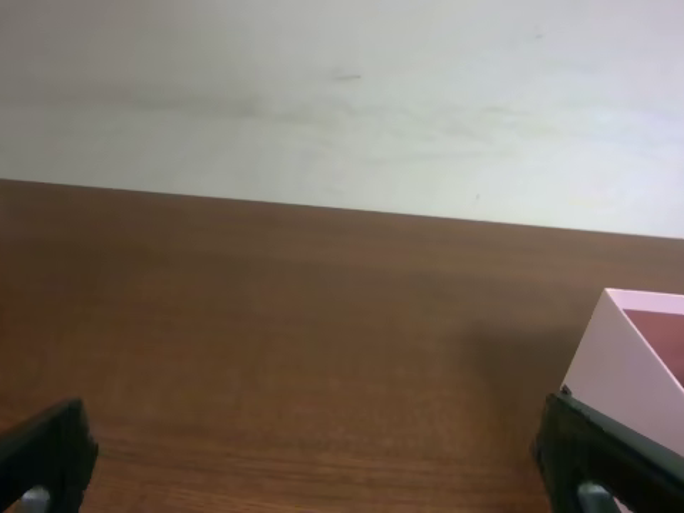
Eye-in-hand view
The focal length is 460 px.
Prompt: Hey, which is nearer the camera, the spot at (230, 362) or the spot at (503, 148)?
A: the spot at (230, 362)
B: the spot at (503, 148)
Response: A: the spot at (230, 362)

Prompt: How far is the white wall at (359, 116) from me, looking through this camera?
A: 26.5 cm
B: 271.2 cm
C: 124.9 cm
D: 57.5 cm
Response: D: 57.5 cm

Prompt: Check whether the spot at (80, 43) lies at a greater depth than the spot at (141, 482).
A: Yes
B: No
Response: A: Yes

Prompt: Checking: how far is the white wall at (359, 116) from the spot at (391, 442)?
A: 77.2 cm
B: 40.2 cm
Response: B: 40.2 cm

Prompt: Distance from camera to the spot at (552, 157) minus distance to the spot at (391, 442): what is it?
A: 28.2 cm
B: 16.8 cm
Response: A: 28.2 cm

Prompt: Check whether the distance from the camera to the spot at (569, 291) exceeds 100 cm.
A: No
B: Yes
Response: A: No

